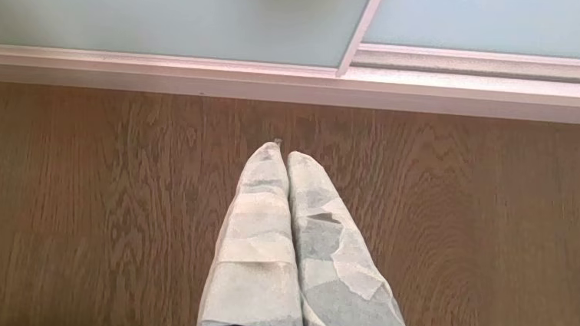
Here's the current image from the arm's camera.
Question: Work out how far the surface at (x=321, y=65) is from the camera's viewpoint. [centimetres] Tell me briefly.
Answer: 68.8 centimetres.

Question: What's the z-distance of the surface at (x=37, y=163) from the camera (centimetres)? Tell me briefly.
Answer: About 69.6 centimetres from the camera.

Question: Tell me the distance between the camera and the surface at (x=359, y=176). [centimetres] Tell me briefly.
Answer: It's 75.4 centimetres away.

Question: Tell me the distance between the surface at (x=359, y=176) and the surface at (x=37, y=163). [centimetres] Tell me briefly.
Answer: ~48.0 centimetres

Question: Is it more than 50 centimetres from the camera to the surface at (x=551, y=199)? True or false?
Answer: True

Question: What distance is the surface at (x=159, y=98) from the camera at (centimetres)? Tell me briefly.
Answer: Roughly 74.8 centimetres.

